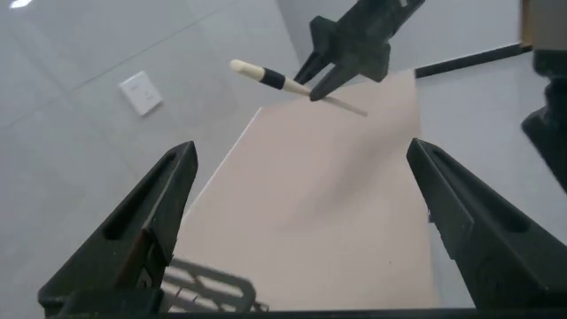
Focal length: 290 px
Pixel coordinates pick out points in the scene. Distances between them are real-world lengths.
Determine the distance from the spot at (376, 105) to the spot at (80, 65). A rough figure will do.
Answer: 735 millimeters
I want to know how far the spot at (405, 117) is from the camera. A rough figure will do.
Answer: 733 millimeters
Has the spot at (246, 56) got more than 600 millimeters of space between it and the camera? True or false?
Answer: true
